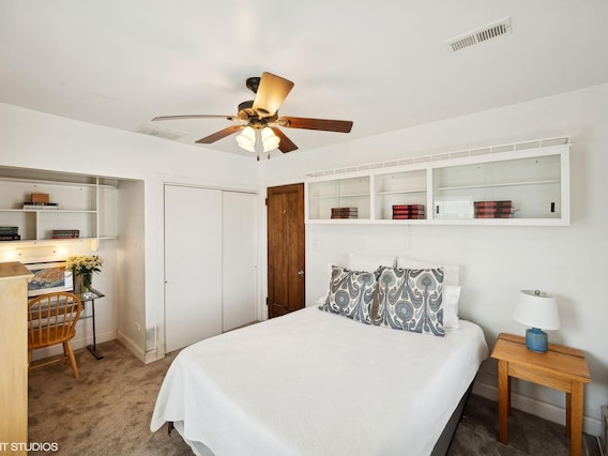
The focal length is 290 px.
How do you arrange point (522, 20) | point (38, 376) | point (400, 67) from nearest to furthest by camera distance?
point (522, 20) → point (400, 67) → point (38, 376)

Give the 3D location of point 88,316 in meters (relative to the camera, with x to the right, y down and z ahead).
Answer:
(-2.61, 1.07, 3.60)

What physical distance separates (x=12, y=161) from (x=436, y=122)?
373 centimetres

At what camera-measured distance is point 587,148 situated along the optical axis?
6.69 feet

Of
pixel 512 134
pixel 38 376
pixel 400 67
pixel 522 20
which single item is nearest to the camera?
pixel 522 20

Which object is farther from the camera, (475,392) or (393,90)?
(475,392)

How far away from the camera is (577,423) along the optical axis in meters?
1.71

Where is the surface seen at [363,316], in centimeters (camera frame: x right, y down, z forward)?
(53, 77, 252)

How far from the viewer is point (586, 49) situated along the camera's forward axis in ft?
5.23

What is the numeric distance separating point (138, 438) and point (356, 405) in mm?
1746

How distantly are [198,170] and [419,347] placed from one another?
3131 millimetres

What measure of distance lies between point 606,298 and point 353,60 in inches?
95.1

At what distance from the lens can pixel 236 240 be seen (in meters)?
4.17

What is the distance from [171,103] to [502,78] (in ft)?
8.06

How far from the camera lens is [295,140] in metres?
3.40

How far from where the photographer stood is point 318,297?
3.70m

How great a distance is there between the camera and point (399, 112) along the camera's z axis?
2.53m

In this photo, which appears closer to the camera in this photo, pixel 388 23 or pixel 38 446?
pixel 388 23

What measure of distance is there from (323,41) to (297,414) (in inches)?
73.6

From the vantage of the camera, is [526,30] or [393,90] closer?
[526,30]

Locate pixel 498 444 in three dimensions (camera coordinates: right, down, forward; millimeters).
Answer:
(1354, 1506, 1968)

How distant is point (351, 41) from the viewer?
1.55 m

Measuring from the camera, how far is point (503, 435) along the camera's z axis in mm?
1974
